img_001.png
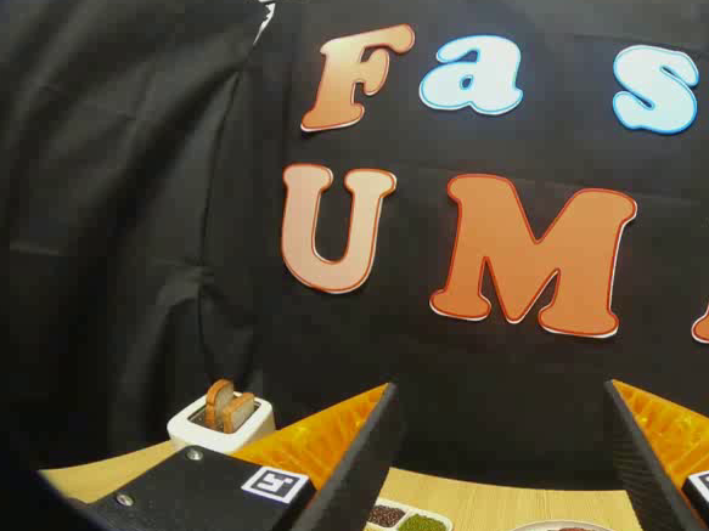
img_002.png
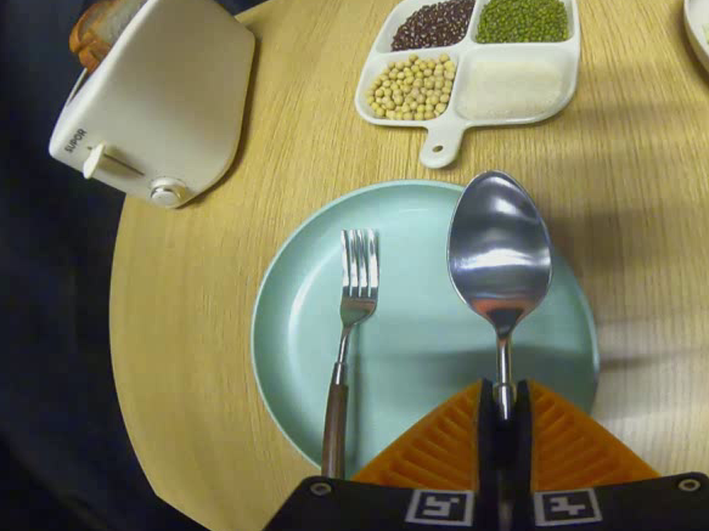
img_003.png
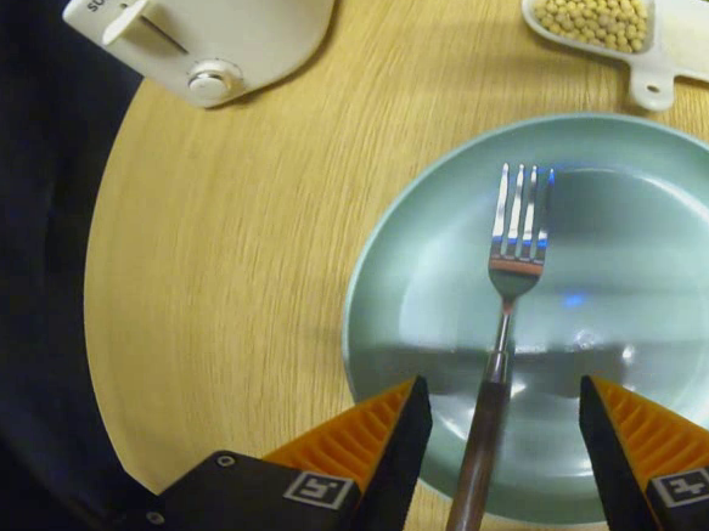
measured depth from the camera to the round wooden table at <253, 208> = 254 mm
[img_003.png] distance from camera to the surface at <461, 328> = 178 mm
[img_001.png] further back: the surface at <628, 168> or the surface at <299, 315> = the surface at <299, 315>
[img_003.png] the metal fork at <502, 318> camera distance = 168 mm
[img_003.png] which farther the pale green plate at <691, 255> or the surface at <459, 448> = the surface at <459, 448>
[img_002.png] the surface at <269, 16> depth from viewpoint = 436 mm
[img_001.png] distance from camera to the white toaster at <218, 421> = 560 mm
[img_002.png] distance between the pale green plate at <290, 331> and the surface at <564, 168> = 213 mm
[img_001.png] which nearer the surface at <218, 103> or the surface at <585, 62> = the surface at <585, 62>
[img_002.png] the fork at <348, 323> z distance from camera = 241 mm
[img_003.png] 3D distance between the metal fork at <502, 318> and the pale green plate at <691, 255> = 94 mm
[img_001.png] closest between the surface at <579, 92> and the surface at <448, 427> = the surface at <579, 92>
